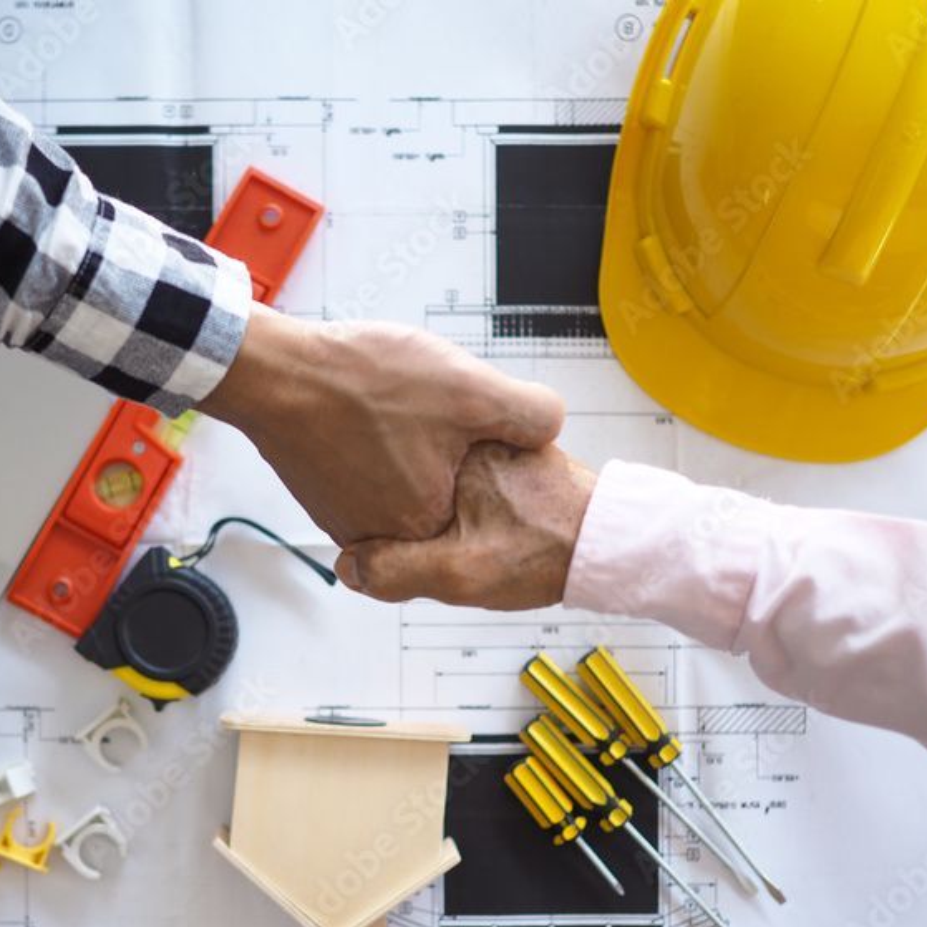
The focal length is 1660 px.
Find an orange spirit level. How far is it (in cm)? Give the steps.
Position in the image: (141, 483)
Edge pixels: (92, 657), (266, 174)
Apparent size = sqrt((266 - 92)**2 + (657 - 174)**2) = 513 px
True size ~ 22.6 cm
Depth = focal length * true size / apparent size = 1660 * 22.6 / 513 = 73.1 cm
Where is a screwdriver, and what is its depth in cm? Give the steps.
Position in the image: (654, 738)
Edge pixels: (587, 655), (783, 901)
Apparent size = sqrt((783 - 587)**2 + (901 - 655)**2) = 315 px
True size ~ 13.9 cm
Depth = focal length * true size / apparent size = 1660 * 13.9 / 315 = 73.3 cm
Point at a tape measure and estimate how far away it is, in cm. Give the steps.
Position in the image: (173, 624)
Edge pixels: (110, 670), (286, 541)
Apparent size = sqrt((286 - 110)**2 + (670 - 541)**2) = 218 px
True size ~ 9.6 cm
Depth = focal length * true size / apparent size = 1660 * 9.6 / 218 = 73.1 cm
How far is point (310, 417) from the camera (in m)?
0.64
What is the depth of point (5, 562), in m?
0.71
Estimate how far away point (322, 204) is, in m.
0.75
